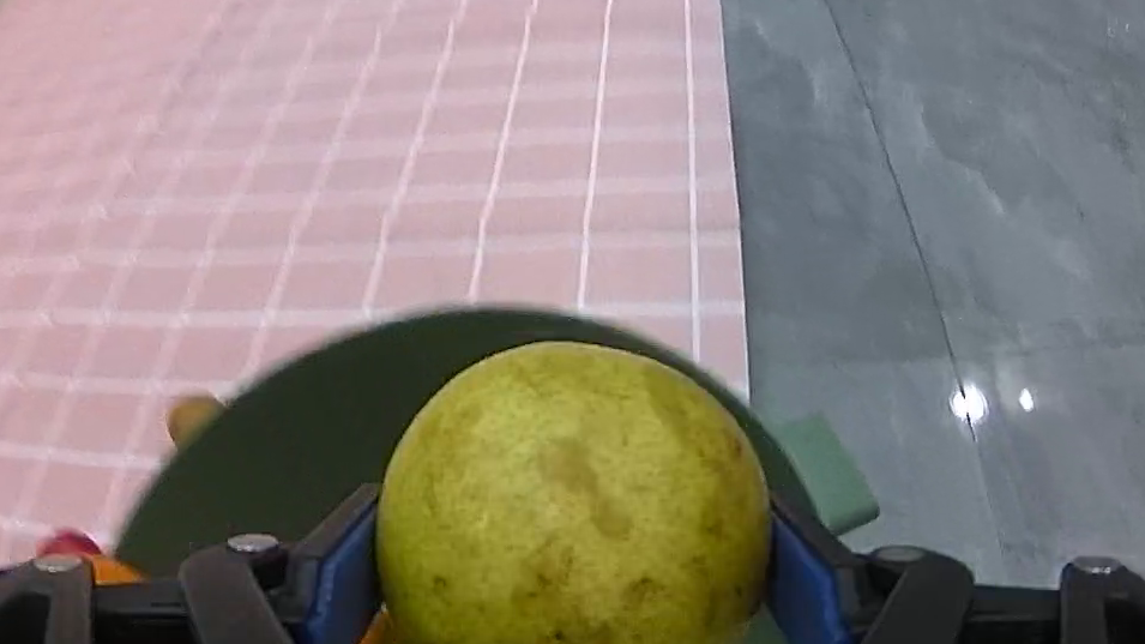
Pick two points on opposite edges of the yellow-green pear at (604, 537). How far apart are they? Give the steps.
Real size ≈ 5.4 cm
Edge pixels: (377, 537), (770, 537)
Size in the image = 770 - 377 = 393 px
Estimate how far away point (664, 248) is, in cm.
38.8
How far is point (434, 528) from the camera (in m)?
0.113
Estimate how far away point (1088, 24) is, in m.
1.177
